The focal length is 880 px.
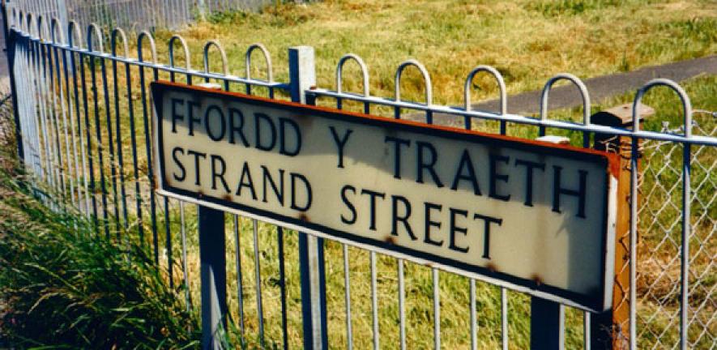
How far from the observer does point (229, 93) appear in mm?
2822

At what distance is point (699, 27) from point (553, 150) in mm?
12106

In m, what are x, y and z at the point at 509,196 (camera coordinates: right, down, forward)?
(0.37, 0.05, 2.14)

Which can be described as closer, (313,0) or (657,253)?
(657,253)

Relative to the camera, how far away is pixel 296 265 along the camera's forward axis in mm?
4809

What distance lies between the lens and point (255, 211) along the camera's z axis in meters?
2.81

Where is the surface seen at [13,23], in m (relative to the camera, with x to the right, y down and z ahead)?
(-2.20, -0.96, 5.61)

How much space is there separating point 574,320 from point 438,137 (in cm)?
221

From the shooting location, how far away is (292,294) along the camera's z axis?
14.7 ft

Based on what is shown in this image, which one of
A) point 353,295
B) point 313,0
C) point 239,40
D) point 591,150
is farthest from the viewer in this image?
point 313,0

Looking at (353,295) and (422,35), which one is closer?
(353,295)

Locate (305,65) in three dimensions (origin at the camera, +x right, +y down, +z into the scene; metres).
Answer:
(-0.17, -0.35, 2.82)

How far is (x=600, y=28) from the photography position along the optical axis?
13.7m

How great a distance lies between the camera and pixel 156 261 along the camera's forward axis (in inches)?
145

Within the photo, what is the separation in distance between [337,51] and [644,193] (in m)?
7.43

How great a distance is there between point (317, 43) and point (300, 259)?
11.0 metres

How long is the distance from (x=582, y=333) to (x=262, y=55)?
9.21 meters

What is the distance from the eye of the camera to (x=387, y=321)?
4.23 m

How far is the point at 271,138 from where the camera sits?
108 inches

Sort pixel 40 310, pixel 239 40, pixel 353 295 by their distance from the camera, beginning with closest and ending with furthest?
pixel 40 310
pixel 353 295
pixel 239 40

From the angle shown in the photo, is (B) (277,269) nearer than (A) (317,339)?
No

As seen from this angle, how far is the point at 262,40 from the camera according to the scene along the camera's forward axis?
47.4 ft

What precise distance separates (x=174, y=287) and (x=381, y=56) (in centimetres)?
884
